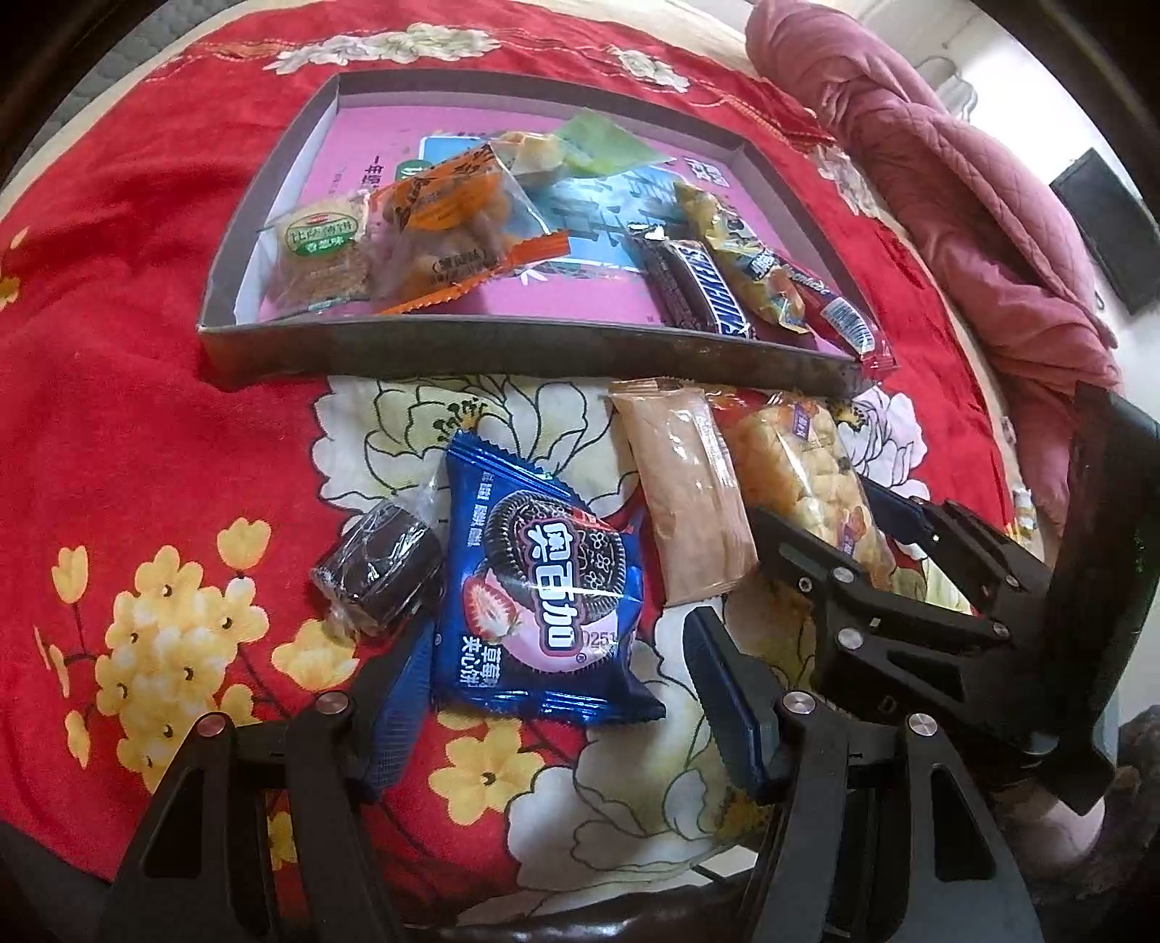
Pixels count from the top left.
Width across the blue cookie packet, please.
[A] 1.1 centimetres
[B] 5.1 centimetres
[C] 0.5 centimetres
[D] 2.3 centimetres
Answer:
B
